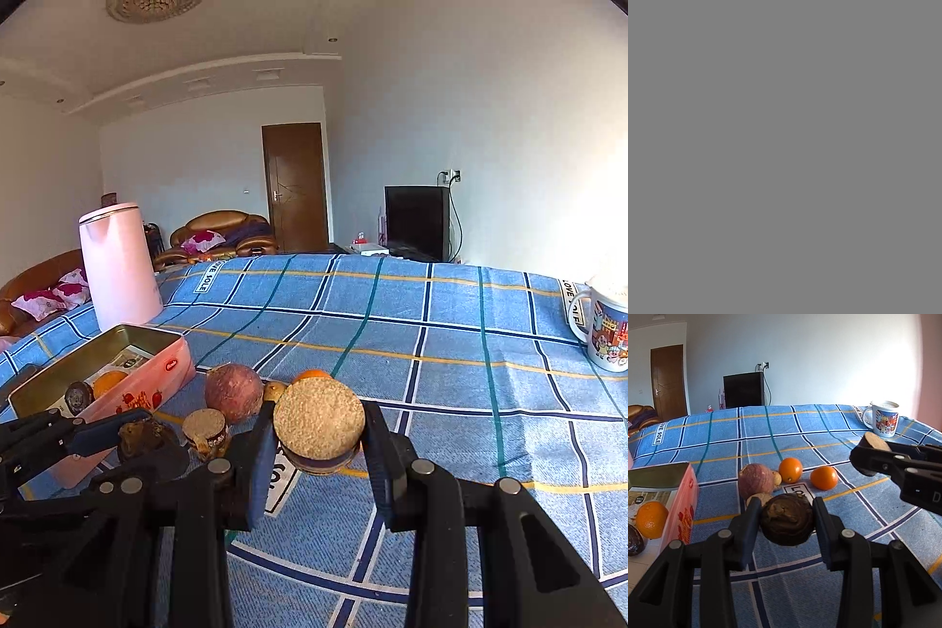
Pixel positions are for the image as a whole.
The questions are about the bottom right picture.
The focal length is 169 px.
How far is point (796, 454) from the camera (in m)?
0.331
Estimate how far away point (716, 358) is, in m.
2.224
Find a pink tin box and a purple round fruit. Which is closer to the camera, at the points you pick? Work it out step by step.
Pink tin box: at (680, 510), depth ≈ 14.4 cm
Purple round fruit: at (753, 481), depth ≈ 18.4 cm
Comparison: 14.4 < 18.4
Closer: pink tin box
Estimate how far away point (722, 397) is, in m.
2.210
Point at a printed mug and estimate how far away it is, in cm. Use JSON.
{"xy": [883, 420], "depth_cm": 41.7}
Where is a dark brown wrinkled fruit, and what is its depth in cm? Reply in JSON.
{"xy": [786, 522], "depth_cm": 9.8}
